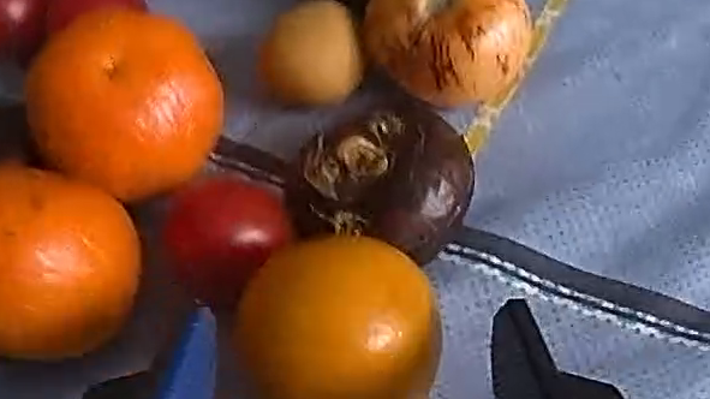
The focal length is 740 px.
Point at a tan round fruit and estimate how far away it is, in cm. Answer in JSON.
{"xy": [308, 58], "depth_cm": 17.9}
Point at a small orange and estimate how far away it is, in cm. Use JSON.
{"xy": [121, 90], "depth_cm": 15.4}
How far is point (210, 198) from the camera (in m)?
0.15
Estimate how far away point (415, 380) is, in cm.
11.9
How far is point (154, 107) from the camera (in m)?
0.16
